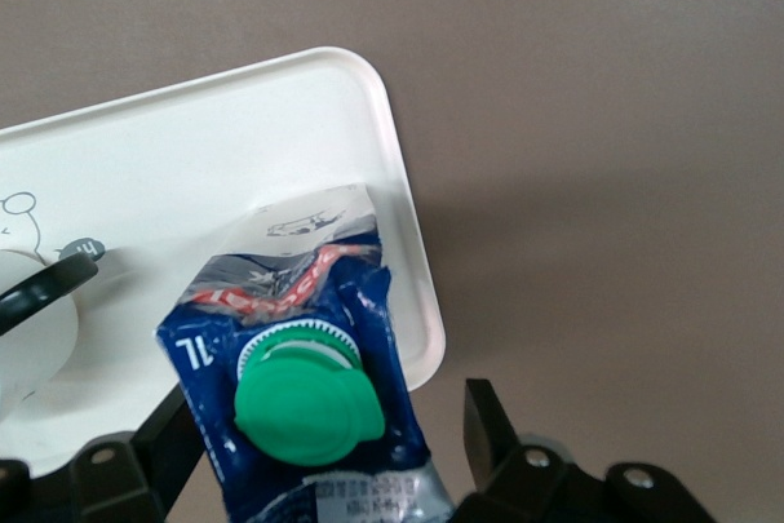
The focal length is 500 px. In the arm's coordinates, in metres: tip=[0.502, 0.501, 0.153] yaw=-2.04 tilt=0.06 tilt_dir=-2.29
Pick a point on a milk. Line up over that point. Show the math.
Milk: at (301, 375)
Going straight down, the gripper lands at: (340, 396)
Error right in the picture ≈ -0.008 m
Error up in the picture ≈ 0.031 m
Picture right, in the arm's axes = (cos(yaw), sin(yaw)) = (cos(-2.04), sin(-2.04)) = (-0.452, -0.892)
Picture up, in the arm's axes = (-sin(yaw), cos(yaw)) = (0.892, -0.452)
Move = error right × picture right + error up × picture up = -0.008 × (-0.452, -0.892) + 0.031 × (0.892, -0.452) = (0.031, -0.007) m
Goal = tip + move = (0.502, 0.501) + (0.031, -0.007) = (0.533, 0.494) m
Length of the move = √(0.031² + (-0.007)²) = 0.032 m
Already lined up (within 0.02 m)? 0.032 ≥ 0.02, so no
